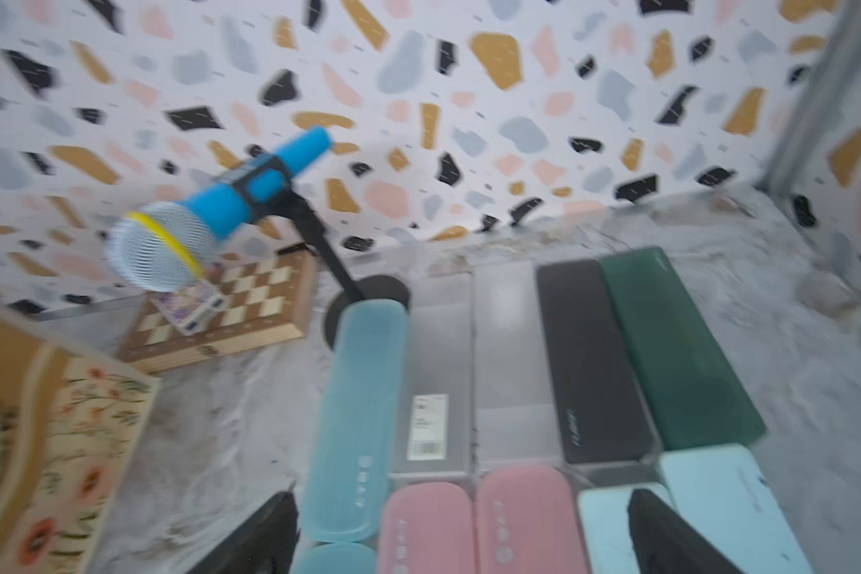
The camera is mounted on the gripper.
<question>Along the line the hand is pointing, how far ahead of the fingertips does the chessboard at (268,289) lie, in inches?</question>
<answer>About 14.0 inches.</answer>
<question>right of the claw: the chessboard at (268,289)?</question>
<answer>No.</answer>
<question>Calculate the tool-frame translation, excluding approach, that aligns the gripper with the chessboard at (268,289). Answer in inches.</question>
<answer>Left 10.2 inches, then down 3.7 inches.</answer>
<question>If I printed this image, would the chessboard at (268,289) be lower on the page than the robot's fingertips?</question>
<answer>No.</answer>
